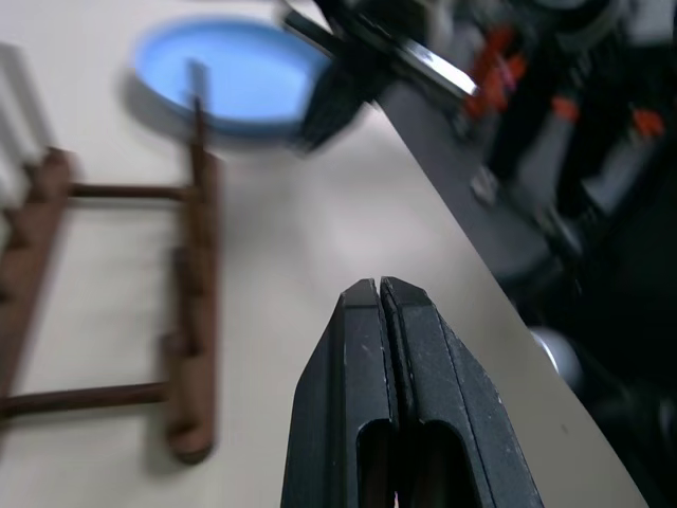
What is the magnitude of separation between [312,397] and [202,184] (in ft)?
0.75

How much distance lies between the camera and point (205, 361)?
0.21 meters

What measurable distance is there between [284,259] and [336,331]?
21.0cm

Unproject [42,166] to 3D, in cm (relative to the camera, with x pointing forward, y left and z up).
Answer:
(26.5, 19.1, 5.9)

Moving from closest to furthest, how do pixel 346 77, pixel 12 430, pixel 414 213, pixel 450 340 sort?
pixel 450 340 → pixel 12 430 → pixel 346 77 → pixel 414 213

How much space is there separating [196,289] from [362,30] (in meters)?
0.17

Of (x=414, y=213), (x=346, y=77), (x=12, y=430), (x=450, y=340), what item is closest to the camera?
(x=450, y=340)

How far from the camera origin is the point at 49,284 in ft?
0.78

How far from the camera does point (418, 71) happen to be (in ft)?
0.74

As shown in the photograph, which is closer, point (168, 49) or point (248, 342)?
point (248, 342)

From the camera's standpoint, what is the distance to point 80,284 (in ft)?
0.80

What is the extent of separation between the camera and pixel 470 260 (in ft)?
1.05

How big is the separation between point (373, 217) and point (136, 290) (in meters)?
0.18

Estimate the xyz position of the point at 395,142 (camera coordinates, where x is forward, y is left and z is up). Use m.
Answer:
(0.408, -0.056, 0.113)

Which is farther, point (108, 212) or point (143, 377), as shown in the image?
point (108, 212)

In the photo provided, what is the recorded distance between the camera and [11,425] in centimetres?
18.9

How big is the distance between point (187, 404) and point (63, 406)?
5.7cm

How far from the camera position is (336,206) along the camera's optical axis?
32.9cm

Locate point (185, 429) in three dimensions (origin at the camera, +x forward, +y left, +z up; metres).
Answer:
(0.189, 0.070, -0.078)

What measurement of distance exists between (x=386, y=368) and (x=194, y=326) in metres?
0.17

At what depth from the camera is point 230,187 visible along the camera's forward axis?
0.32 meters

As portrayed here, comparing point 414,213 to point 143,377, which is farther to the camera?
point 414,213

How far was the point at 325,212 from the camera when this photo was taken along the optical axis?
1.057 ft
